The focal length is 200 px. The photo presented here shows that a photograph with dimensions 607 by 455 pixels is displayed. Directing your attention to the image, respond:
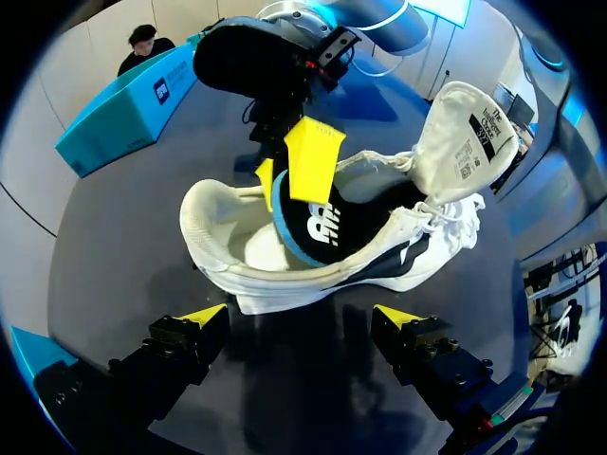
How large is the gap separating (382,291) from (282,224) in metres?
0.134

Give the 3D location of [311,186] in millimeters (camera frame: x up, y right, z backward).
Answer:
(22, 5, -94)

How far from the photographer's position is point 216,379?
14.1 cm

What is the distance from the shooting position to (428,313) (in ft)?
0.564

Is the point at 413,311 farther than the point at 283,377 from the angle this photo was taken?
Yes

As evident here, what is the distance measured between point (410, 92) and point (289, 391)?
0.673 metres

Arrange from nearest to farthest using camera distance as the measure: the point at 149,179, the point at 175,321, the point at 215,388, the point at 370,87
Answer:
the point at 175,321 → the point at 215,388 → the point at 149,179 → the point at 370,87

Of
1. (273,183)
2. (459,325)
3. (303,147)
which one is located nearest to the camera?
(303,147)

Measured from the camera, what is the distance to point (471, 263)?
19.5 centimetres

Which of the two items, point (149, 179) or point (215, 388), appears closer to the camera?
point (215, 388)

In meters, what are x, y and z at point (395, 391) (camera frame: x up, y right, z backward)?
(-0.160, 0.094, -0.137)

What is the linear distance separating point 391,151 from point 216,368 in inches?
14.18

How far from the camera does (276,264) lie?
0.171 meters

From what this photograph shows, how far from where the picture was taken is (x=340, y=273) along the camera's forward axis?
0.106 meters

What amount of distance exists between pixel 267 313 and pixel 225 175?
178 millimetres

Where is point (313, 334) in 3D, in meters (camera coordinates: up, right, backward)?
(-0.093, 0.011, -0.166)

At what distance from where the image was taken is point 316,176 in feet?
0.308

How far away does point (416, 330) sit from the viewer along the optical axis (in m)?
0.069

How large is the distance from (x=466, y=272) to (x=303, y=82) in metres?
0.270

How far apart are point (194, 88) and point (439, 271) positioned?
0.662m

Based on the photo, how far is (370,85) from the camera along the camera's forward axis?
1.272 feet

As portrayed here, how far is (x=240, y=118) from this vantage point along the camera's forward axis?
30.1cm

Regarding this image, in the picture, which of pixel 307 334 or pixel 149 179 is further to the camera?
pixel 149 179
